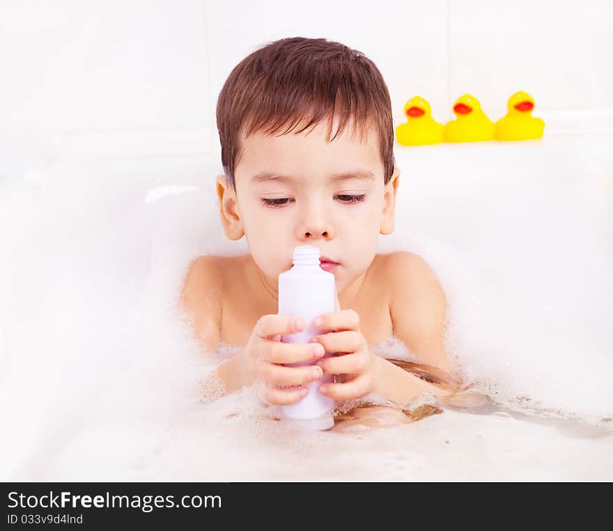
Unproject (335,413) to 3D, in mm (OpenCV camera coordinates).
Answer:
(37, 188, 964)

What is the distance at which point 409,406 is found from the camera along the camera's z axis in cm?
102

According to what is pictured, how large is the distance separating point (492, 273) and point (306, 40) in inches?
21.5

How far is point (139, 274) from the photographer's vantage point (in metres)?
1.34

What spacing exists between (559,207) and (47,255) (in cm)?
94

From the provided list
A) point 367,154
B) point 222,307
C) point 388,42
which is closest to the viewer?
point 367,154

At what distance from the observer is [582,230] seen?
1.42 m

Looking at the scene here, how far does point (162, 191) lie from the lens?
4.73 ft

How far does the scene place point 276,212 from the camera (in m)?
1.04

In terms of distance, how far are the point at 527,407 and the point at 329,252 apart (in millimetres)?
342

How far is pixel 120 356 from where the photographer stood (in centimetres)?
120

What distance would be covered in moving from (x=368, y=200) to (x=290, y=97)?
0.18 meters

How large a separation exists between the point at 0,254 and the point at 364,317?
592 mm

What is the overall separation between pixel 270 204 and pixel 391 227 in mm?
248

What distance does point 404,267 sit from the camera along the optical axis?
4.29 feet

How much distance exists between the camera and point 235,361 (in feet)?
3.35

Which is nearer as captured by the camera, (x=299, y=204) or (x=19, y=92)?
(x=299, y=204)

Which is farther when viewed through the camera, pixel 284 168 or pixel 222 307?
pixel 222 307

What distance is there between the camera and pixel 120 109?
174 cm

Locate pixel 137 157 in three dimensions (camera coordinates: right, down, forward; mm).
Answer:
(-359, -230, 1616)

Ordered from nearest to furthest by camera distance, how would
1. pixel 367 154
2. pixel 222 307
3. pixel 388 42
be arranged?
pixel 367 154 → pixel 222 307 → pixel 388 42

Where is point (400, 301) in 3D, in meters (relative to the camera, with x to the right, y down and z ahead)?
(0.16, 0.06, 1.28)
